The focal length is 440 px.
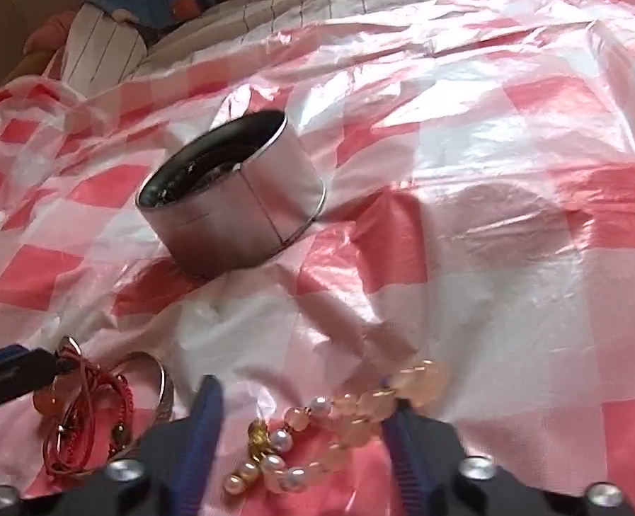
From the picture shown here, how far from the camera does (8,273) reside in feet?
0.79

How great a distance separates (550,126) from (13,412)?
31.1 cm

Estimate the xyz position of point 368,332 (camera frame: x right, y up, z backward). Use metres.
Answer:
(0.018, -0.026, -0.151)

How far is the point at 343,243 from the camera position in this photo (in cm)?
19.2

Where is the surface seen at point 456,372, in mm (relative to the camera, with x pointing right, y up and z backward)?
(43, -35, -126)

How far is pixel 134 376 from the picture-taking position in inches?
6.90

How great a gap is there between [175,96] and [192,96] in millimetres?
27

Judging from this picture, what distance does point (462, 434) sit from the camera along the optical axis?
11.1cm

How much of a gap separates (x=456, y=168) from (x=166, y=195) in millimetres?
167

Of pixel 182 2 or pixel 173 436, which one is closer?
pixel 173 436

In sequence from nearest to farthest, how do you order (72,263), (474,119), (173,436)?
(173,436) → (474,119) → (72,263)

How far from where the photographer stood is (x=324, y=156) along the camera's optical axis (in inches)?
10.44

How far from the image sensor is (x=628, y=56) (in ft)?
0.63

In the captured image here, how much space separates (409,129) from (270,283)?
0.408 ft

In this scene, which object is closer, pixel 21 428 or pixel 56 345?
pixel 21 428

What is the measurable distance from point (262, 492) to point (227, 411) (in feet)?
0.12

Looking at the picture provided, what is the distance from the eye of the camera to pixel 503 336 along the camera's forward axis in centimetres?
12.6

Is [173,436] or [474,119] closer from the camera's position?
[173,436]

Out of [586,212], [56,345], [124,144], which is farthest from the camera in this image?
[124,144]

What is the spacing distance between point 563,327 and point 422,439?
0.06 meters

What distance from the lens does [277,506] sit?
11.6cm

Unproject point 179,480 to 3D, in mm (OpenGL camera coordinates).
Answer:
(-27, -43, -74)

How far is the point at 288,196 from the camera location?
8.40 inches
